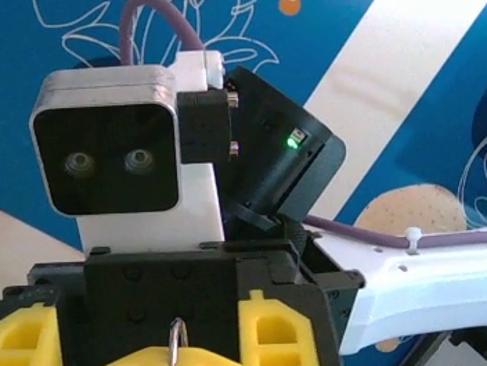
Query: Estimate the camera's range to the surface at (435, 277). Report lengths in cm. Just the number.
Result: 34.5
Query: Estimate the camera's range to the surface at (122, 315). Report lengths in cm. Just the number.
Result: 17.8
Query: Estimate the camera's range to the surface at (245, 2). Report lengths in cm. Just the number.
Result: 63.7
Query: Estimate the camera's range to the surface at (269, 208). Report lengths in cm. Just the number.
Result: 26.1
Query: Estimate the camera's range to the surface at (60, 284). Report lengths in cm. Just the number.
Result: 18.3
